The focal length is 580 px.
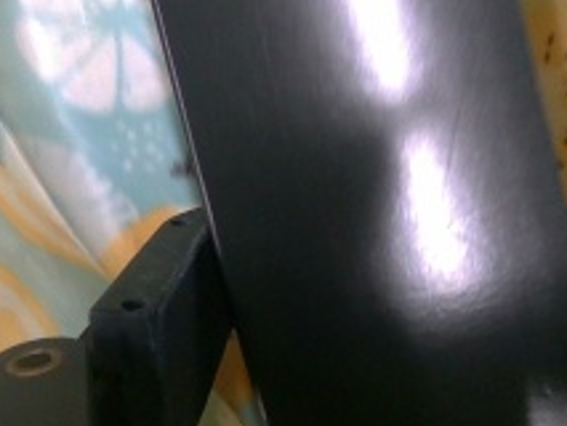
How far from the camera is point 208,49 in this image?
0.076 m

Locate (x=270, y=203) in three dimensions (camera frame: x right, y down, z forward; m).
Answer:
(-0.002, -0.001, 0.078)

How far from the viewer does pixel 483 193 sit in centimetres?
7.4

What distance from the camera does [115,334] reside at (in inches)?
2.65

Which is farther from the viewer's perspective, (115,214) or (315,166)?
(115,214)

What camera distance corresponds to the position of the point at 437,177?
7.4cm

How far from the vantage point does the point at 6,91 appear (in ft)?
0.417

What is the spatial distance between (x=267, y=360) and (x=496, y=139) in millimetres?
43

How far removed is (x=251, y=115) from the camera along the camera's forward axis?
77mm

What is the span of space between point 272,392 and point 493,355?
3.0 centimetres

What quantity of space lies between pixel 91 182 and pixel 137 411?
0.231 ft

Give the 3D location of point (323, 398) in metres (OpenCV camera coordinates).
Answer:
(0.006, 0.025, 0.079)

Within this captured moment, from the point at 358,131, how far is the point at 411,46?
0.013m

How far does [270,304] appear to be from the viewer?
0.259 feet

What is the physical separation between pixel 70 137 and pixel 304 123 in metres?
0.072

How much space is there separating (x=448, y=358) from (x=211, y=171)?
0.040m

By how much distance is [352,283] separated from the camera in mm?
77

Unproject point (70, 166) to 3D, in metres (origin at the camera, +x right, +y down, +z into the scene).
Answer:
(-0.045, -0.010, 0.129)

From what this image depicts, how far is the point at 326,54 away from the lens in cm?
7.4

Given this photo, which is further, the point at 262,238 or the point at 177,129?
the point at 177,129
